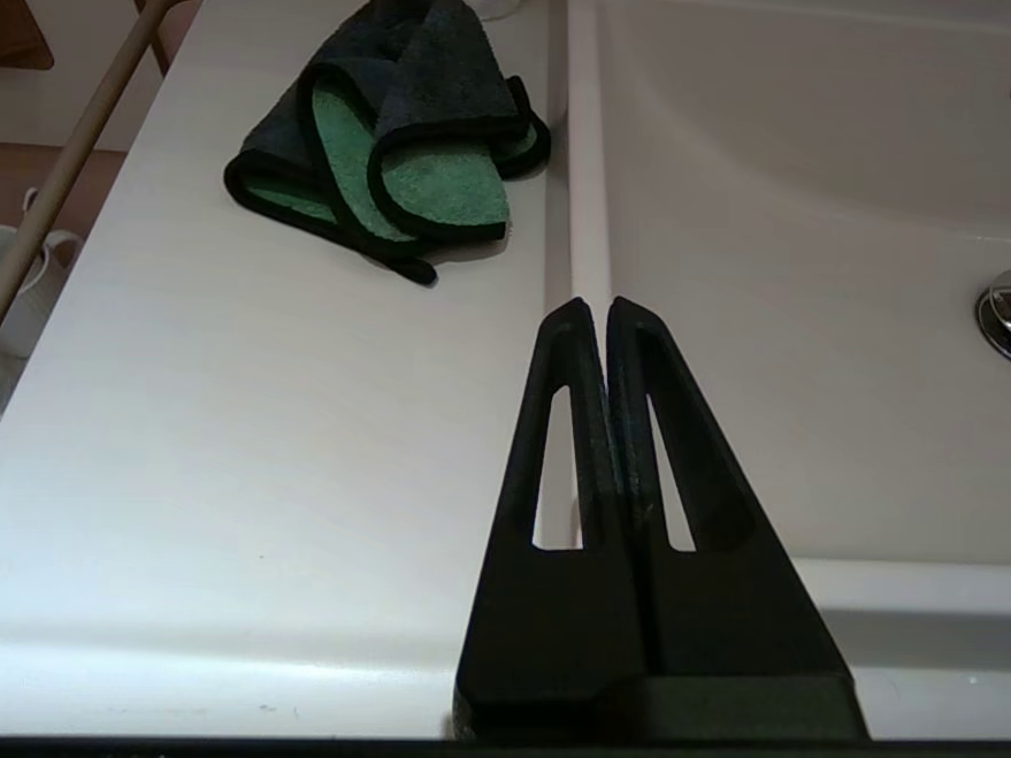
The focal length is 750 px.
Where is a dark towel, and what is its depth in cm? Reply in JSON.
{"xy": [381, 153], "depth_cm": 33.9}
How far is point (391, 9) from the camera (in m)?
0.399
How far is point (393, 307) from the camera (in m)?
0.342
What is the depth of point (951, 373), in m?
0.416
